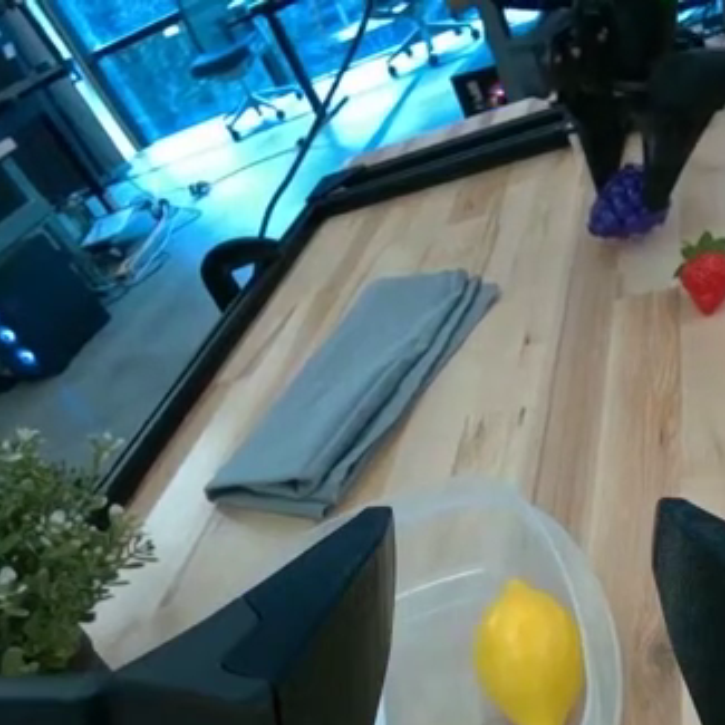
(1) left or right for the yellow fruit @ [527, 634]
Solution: Right.
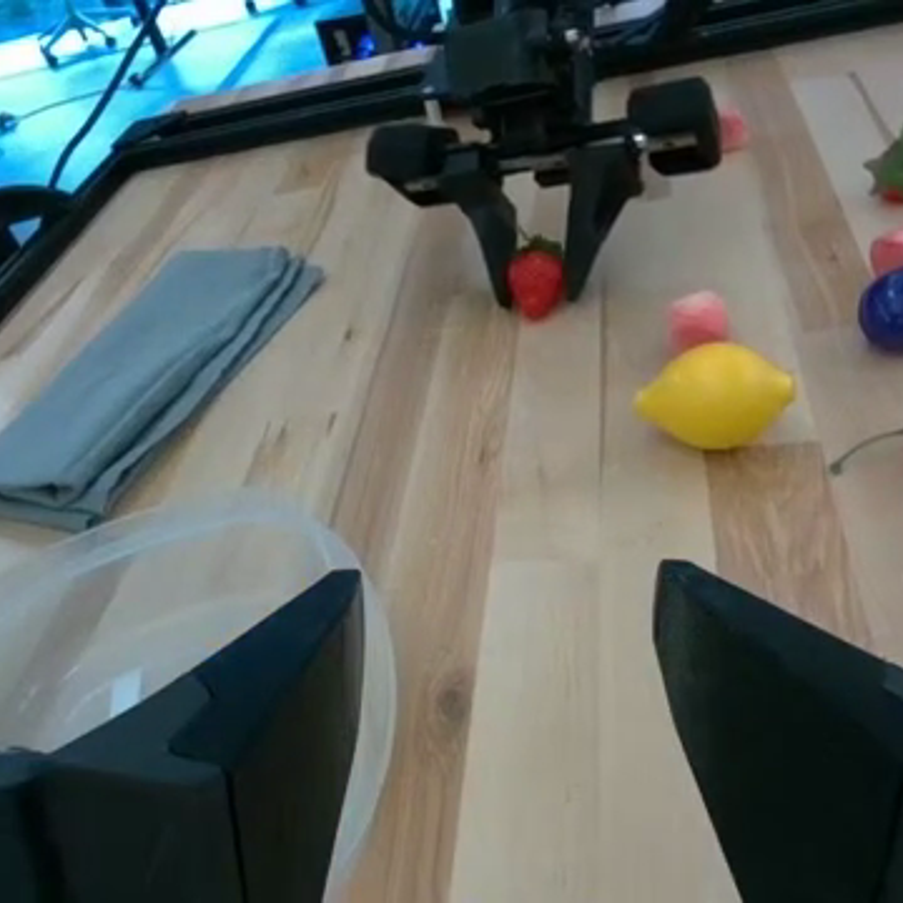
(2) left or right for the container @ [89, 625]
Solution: Left.
